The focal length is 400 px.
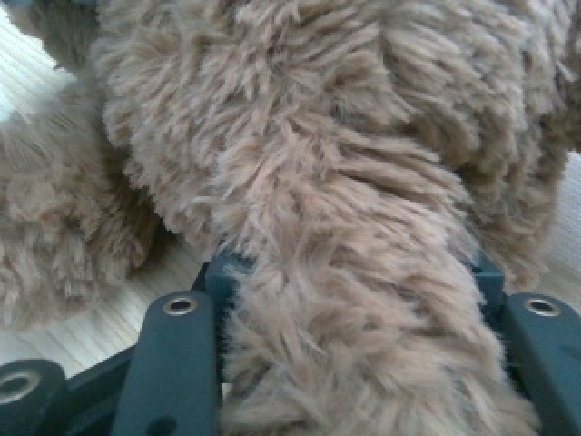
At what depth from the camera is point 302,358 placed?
61 mm

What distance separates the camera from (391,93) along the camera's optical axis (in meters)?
0.069

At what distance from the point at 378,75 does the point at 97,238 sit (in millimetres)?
95

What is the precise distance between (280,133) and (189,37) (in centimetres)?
3.0

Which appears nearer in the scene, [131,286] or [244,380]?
[244,380]

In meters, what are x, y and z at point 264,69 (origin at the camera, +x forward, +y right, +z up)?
(0.075, -0.005, 0.028)

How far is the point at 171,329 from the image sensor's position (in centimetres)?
6.5

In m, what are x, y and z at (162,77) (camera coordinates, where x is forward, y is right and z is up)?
(0.087, -0.028, 0.031)

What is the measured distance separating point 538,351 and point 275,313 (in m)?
0.041

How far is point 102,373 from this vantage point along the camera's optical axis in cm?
6.3

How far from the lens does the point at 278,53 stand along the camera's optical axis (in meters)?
0.074

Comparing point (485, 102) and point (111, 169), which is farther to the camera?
point (111, 169)

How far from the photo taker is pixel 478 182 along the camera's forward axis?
7.9cm

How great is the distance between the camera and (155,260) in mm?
143

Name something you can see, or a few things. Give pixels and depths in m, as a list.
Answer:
- bear [327, 182]: 0.071 m

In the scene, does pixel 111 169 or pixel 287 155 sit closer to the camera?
pixel 287 155

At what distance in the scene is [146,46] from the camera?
0.090m

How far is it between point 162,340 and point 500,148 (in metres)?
0.068
